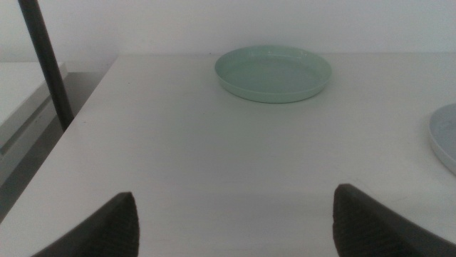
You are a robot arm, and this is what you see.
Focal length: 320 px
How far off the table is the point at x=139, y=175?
about 0.0 inches
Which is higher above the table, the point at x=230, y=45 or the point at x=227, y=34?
the point at x=227, y=34
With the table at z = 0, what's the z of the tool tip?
about 5.4 inches
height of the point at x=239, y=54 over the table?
about 0.7 inches
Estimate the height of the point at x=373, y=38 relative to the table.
about 1.3 inches
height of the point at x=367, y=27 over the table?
about 2.1 inches
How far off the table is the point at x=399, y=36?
about 1.4 inches
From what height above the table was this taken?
about 9.0 inches
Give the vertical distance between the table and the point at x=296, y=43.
about 0.9 inches
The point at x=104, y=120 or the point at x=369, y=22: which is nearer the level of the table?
the point at x=104, y=120
